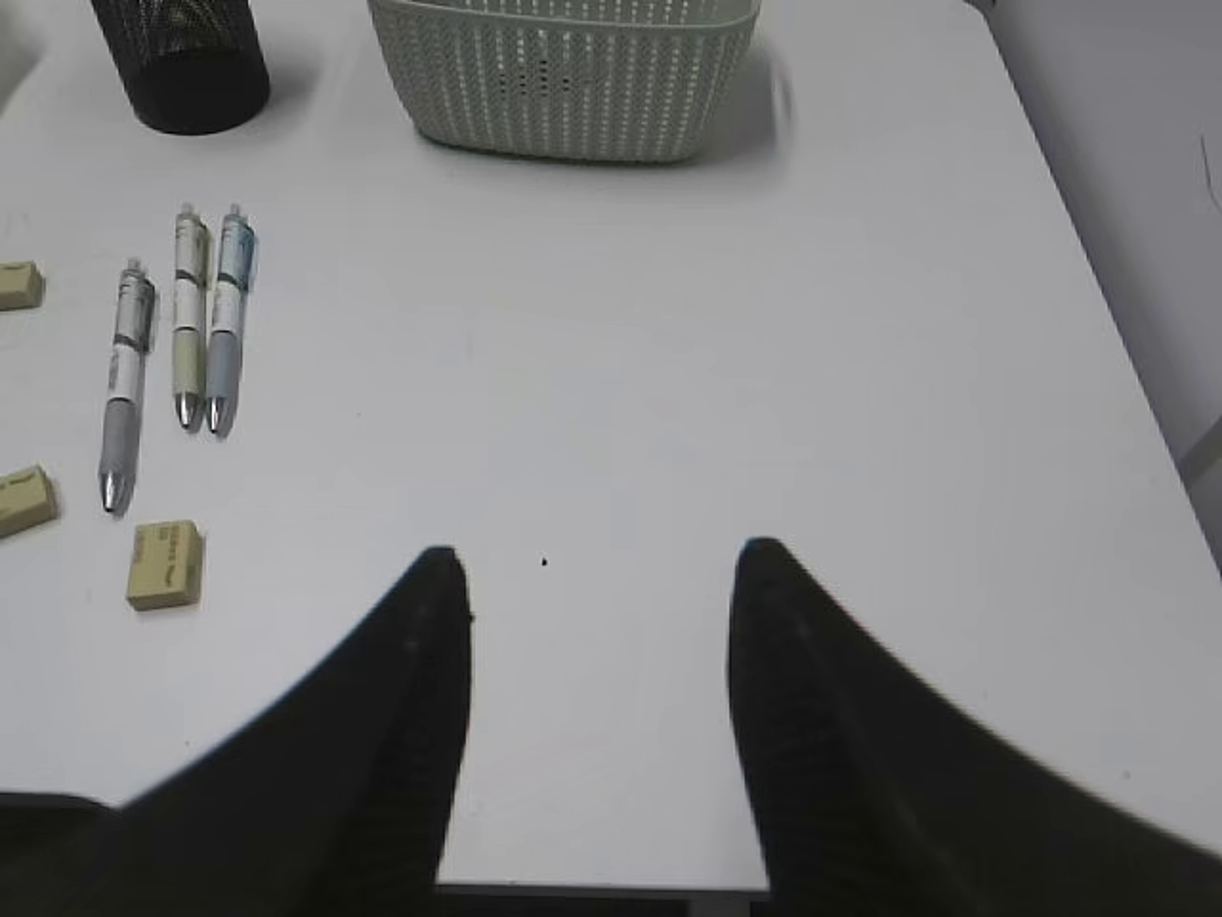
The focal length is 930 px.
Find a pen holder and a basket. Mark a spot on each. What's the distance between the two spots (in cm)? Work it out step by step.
Pen holder: pixel (188, 58), depth ~ 48.0 cm
Basket: pixel (608, 81), depth ~ 46.1 cm
Offset in the image plane ~ 21.4 cm
Depth offset = 48.0 - 46.1 = 1.9 cm
Total distance = sqrt(offset in the image plane**2 + depth offset**2) = sqrt(21.4**2 + 1.9**2) = 21.5 cm
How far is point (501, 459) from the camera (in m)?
0.390
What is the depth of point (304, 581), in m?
0.353
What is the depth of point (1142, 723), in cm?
33.8
